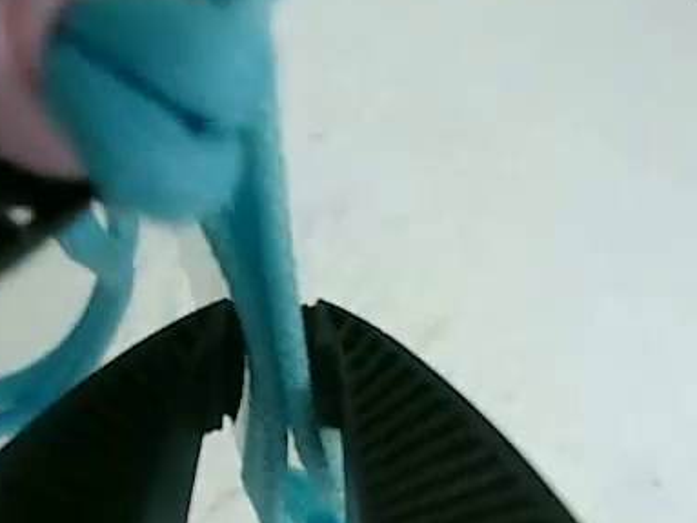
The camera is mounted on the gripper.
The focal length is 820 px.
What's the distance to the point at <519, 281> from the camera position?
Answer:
15.0 in
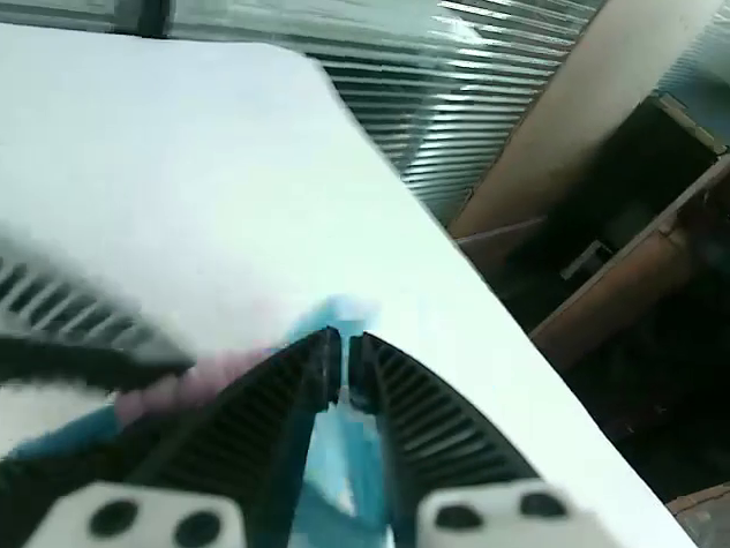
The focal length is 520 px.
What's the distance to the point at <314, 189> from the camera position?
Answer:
18.3 in
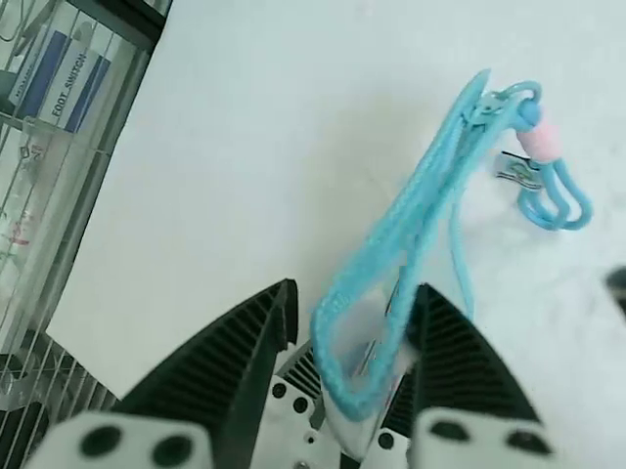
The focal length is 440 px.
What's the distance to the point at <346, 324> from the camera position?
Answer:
13.6 in
